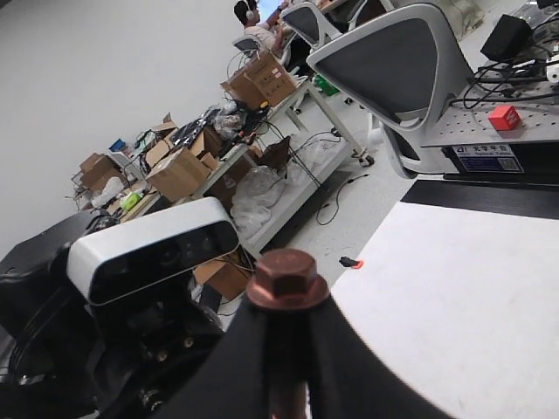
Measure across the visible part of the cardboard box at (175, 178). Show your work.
Real size ~ 28.1 cm
Edge pixels: (161, 193), (196, 157)
Size in the image = sqrt((196 - 161)**2 + (193 - 157)**2) = 50 px
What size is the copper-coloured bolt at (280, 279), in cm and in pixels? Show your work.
Real size ~ 1.8 cm
Edge pixels: (251, 279), (324, 279)
Size in the image = 324 - 251 = 73 px
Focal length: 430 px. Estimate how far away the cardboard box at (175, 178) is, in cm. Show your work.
Distance = focal length * real size / size in the image = 430 * 28.1 / 50 = 241.7 cm
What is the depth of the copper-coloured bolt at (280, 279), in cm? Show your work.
Distance = focal length * real size / size in the image = 430 * 1.8 / 73 = 10.6 cm
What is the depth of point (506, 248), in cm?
61.5
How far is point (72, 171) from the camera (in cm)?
388.4
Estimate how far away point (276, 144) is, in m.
2.95
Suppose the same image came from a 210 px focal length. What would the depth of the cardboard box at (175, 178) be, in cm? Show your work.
Distance = focal length * real size / size in the image = 210 * 28.1 / 50 = 118.0 cm
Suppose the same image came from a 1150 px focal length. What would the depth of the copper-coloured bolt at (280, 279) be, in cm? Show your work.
Distance = focal length * real size / size in the image = 1150 * 1.8 / 73 = 28.4 cm
